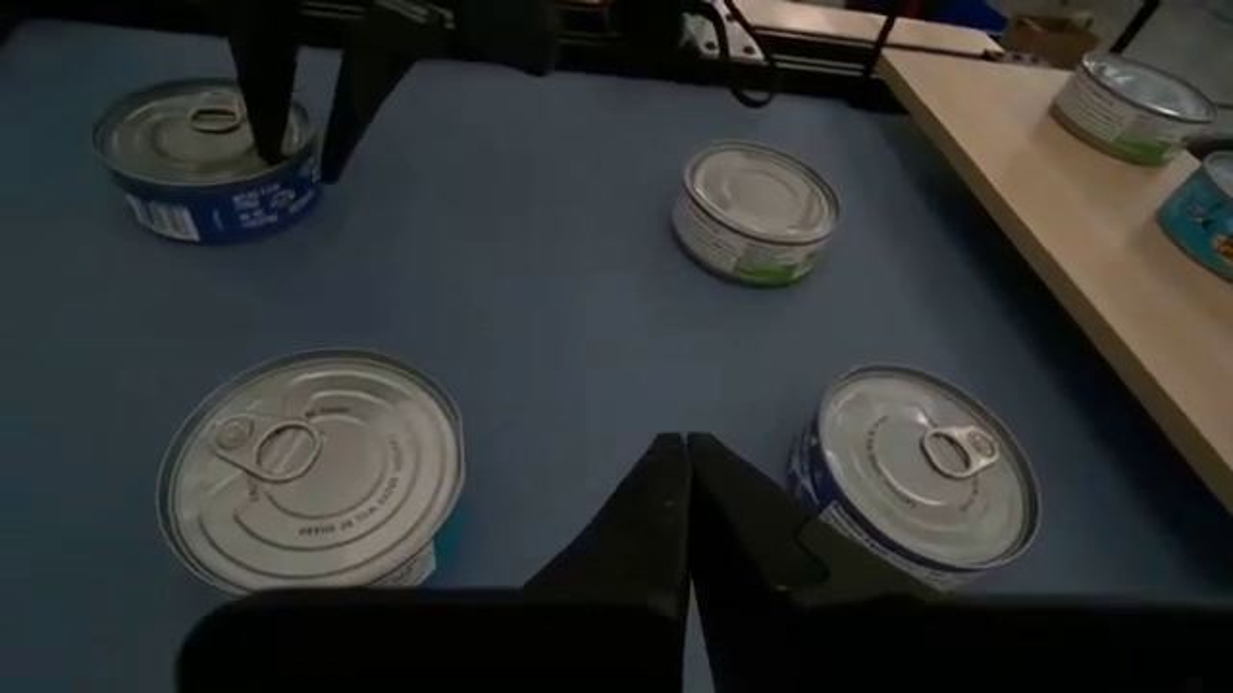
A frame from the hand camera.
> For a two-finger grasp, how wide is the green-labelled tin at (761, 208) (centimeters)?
Somewhere near 8 cm.
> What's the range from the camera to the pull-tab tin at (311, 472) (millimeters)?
Somewhere near 188 mm.
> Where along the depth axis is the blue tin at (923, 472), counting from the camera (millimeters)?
Close to 230 mm.
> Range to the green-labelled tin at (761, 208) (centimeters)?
The camera is 32 cm from the green-labelled tin at (761, 208).
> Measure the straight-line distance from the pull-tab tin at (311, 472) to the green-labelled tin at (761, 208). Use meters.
~0.23 m
